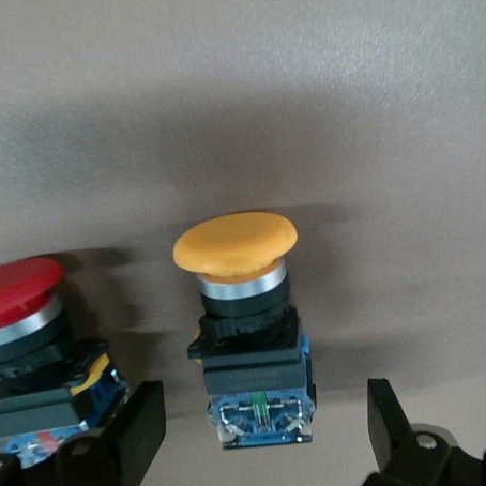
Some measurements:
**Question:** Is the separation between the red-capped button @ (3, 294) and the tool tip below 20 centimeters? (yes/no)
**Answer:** yes

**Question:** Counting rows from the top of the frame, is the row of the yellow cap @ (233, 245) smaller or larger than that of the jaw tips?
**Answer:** smaller

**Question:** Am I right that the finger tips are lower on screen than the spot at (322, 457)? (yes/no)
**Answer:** no

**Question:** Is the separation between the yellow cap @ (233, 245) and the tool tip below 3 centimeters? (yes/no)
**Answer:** no

